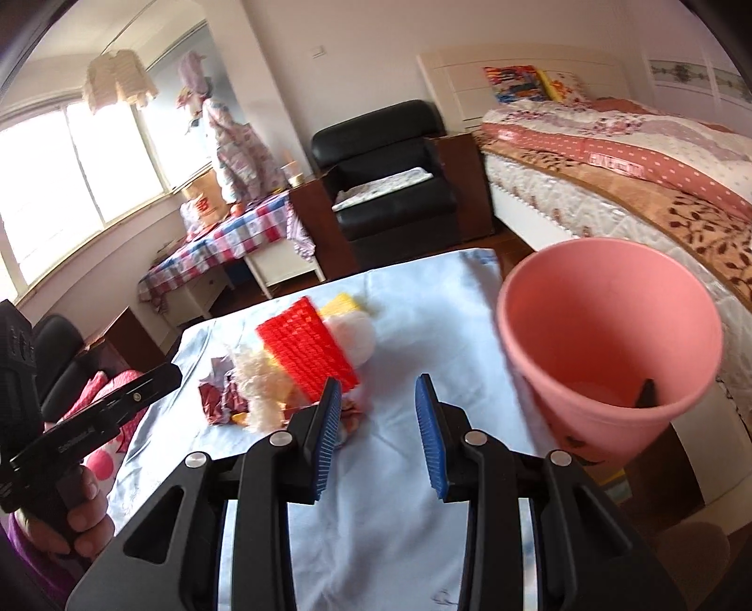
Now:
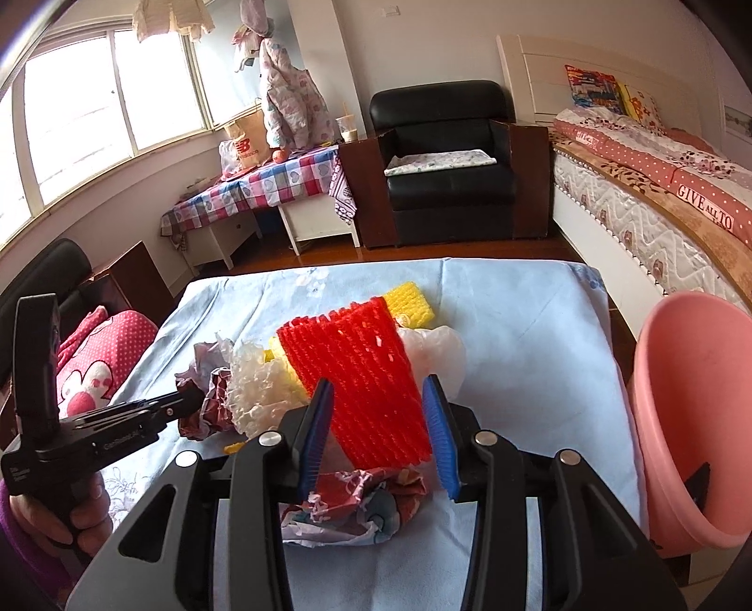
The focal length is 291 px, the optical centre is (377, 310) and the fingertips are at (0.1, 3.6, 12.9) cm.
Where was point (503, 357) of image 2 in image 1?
[410, 327]
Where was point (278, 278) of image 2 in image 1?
[253, 311]
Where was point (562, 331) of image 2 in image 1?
[452, 299]
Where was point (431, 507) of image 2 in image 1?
[366, 421]
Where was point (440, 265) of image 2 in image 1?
[365, 276]
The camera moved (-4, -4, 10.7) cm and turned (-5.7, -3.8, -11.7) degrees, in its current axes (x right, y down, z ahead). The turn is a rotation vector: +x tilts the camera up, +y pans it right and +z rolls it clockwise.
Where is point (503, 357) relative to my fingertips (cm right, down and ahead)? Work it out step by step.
Match in image 1: (410, 327)
Lens distortion: too large to triangulate
Depth by eye ≈ 20.0 cm
Right of the camera ≈ 9.3 cm
Down from the camera ≈ 3.5 cm
From the fingertips = (right, down, depth) - fingertips = (9.3, 3.5, 20.0) - (0.1, 3.6, 12.9) = (9.2, -0.1, 7.1) cm
If I closed now, would that point be between the fingertips? no
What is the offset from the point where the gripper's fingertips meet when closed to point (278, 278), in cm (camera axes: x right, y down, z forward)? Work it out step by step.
Match in image 1: (253, 311)
Lens distortion: small
Corrected for the turn = (253, 311) rotated by (5.7, 3.8, 11.7) degrees = (279, 260)
Disparity in y = 260 - 278 = -18 px
Pixels from centre = 260 - 310 = -50 px
Depth = (focal length · move down - pixels from centre · move ahead) / disparity = (291 · (-4) - (-50) · 10.7) / (-18) = (-1164 - (-535)) / (-18) = -629 / (-18) = 34.9 cm
Right of the camera ≈ -12.5 cm
Down from the camera ≈ -4.0 cm
From the fingertips = (right, down, depth) - fingertips = (-12.5, -4.0, 34.9) - (0.1, 3.6, 12.9) = (-12.6, -7.6, 22.0) cm
If I closed now, would that point be between the fingertips? no
